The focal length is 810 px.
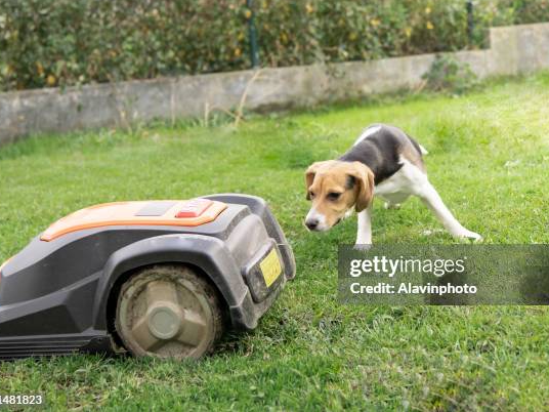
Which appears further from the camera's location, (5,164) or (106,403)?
(5,164)

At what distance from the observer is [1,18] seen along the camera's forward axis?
9.28 m

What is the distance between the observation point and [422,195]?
15.5ft

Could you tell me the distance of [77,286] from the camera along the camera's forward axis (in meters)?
3.50

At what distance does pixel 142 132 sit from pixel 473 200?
4917mm

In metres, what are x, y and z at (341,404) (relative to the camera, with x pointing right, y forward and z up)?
(0.24, 2.93, -0.72)

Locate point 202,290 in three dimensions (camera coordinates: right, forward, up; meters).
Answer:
(-0.30, 3.41, -0.35)

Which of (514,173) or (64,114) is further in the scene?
(64,114)

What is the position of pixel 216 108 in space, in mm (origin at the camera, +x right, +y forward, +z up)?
(-706, 9888, 1193)

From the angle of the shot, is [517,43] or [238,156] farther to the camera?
[517,43]

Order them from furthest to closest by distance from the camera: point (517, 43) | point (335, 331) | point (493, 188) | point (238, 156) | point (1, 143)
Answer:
point (517, 43) > point (1, 143) > point (238, 156) > point (493, 188) > point (335, 331)

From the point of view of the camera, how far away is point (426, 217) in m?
5.20

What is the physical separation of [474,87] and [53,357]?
7.92 meters

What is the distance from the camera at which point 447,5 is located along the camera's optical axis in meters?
11.0

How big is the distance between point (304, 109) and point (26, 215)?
4.85 m

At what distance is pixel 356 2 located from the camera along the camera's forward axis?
10.4 metres

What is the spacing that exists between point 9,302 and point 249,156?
4.31m

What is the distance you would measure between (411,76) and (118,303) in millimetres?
7913

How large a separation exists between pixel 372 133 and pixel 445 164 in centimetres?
182

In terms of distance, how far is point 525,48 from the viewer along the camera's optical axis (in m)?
11.2

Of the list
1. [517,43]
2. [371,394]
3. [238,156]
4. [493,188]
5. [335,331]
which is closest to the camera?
[371,394]

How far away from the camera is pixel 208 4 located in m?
9.92

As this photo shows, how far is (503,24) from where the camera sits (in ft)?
38.3
